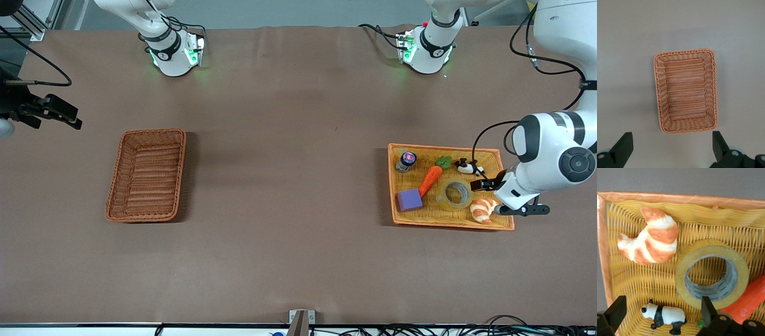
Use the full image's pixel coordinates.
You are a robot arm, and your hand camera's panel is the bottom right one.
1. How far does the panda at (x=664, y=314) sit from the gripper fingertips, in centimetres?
11.0
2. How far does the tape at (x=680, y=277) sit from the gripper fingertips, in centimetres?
6.0
